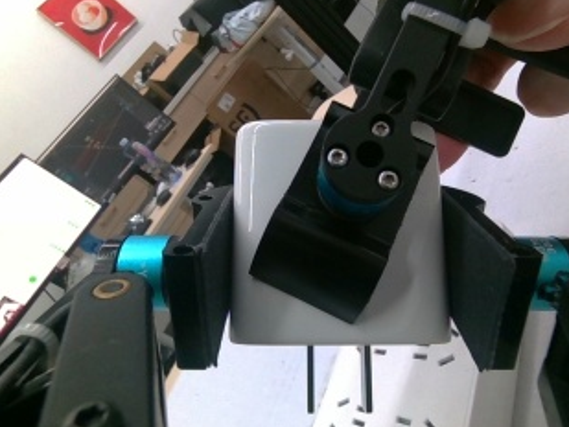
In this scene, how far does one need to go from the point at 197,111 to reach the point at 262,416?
268.4cm

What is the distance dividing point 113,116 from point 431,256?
190.2 cm

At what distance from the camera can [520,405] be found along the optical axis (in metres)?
0.17

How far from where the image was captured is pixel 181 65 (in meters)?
2.92

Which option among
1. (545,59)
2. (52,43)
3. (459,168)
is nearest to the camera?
(545,59)

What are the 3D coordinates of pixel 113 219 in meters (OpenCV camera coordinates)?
(-1.045, 0.040, 2.480)

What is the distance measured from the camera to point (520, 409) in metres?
0.17

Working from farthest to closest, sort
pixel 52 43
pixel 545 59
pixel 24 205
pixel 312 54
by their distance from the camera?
pixel 52 43 > pixel 312 54 > pixel 24 205 > pixel 545 59

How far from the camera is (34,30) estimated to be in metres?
2.80

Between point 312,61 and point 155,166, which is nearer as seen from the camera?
point 155,166

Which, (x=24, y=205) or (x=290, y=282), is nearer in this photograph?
(x=290, y=282)

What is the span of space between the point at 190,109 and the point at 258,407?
2.67 meters

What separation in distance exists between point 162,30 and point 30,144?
1.34 m

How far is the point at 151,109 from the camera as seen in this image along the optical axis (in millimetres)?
1843

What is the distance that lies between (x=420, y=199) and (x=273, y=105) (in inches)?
110.14

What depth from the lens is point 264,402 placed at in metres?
0.30

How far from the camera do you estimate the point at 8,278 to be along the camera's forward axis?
1.49 meters

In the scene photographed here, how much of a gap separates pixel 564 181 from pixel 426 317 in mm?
192

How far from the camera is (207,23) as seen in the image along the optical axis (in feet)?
9.50

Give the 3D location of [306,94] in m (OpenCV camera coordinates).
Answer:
(0.169, -0.893, 3.003)

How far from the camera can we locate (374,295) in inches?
3.19

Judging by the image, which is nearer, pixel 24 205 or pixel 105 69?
pixel 24 205

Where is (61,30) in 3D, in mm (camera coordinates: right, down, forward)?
(-1581, -1302, 2878)
